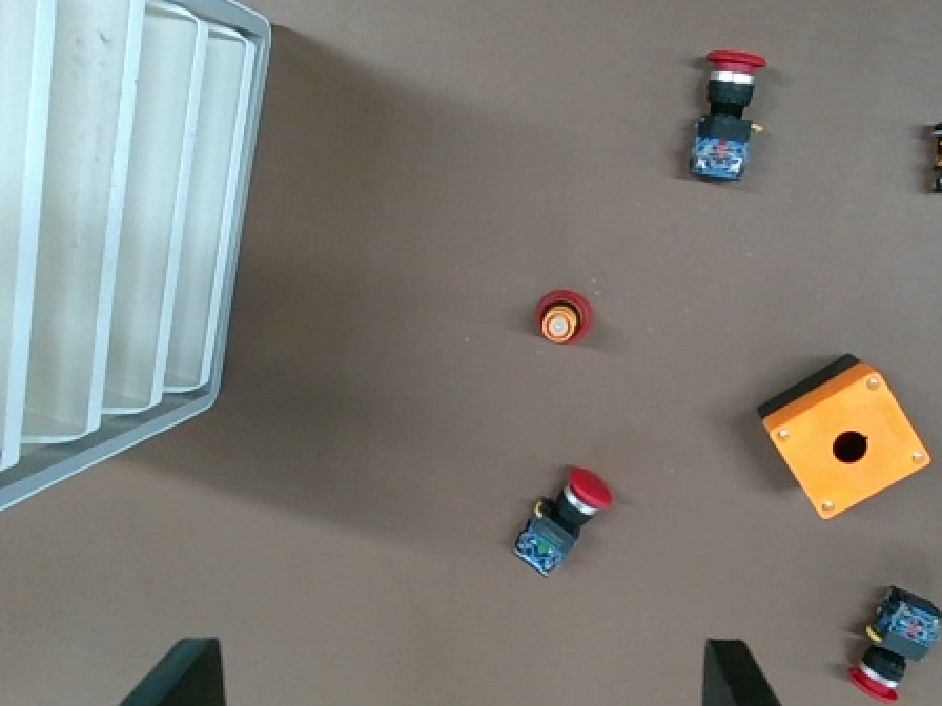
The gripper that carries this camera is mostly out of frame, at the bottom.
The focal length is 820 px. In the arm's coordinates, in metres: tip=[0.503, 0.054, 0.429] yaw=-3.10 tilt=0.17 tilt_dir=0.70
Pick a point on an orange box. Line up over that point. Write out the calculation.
Orange box: pixel (842, 431)
Going straight down, the gripper lands at: (600, 360)
Offset right in the image ≈ 0.157 m
Offset up in the image ≈ -0.038 m
Image right, in the arm's axes = (cos(yaw), sin(yaw)) = (cos(-3.10), sin(-3.10)) = (-0.999, -0.042)
Image up, in the arm's axes = (-sin(yaw), cos(yaw)) = (0.042, -0.999)
Move = offset right * image right + offset up * image up = 0.157 * (-0.999, -0.042) + (-0.038) * (0.042, -0.999) = (-0.158, 0.031) m
Target = tip + move = (0.503, 0.054) + (-0.158, 0.031) = (0.345, 0.085) m
Distance to move = sqrt((-0.158)^2 + 0.031^2) = 0.161 m
Lined up to begin with (within 0.02 m)? 0.161 >= 0.02, so no
